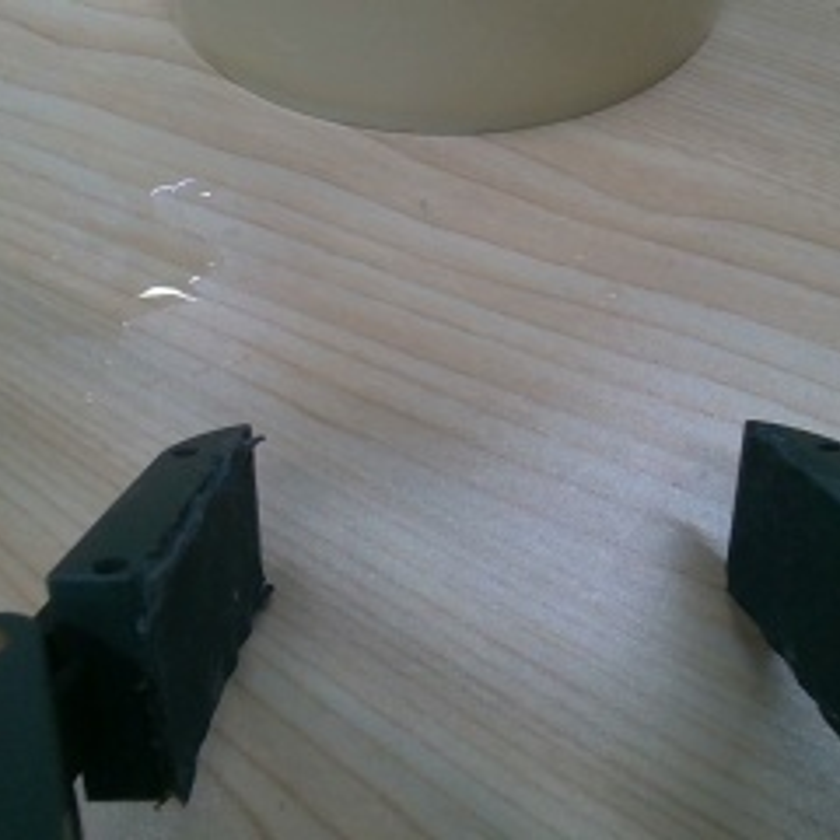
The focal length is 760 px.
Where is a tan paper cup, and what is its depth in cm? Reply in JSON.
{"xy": [400, 64], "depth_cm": 14.0}
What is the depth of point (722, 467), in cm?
11.5
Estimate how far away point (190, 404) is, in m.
0.120
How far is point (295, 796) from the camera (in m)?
0.092
